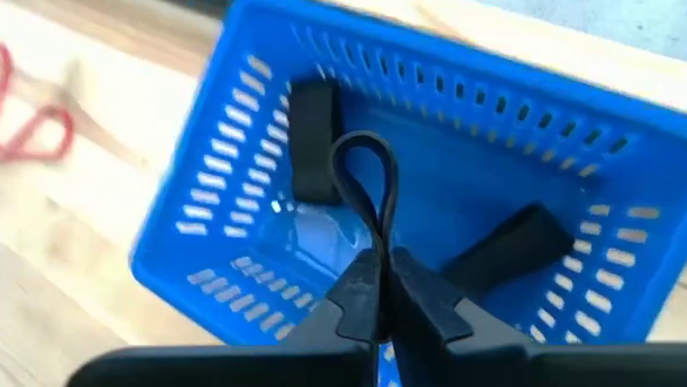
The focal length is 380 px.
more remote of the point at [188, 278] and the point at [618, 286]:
The point at [188, 278]
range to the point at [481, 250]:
5.4in
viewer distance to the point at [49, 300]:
9.2in
